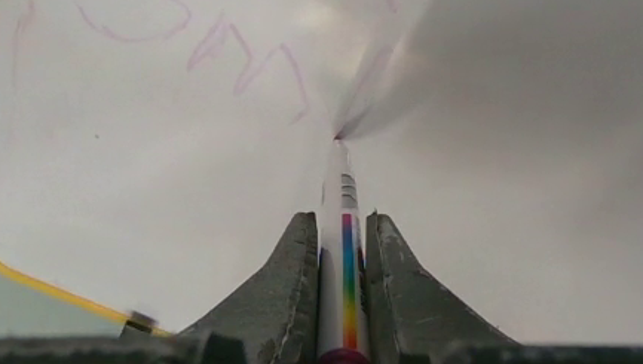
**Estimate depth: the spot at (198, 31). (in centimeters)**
Approximately 21.5 centimeters.

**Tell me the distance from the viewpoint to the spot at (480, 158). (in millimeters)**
Approximately 230 millimeters.

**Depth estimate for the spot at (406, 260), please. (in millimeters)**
Around 111 millimeters.

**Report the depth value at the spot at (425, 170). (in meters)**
0.241 meters.

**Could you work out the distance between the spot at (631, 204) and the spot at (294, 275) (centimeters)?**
Estimated: 17.2 centimeters.

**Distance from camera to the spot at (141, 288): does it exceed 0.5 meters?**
No.

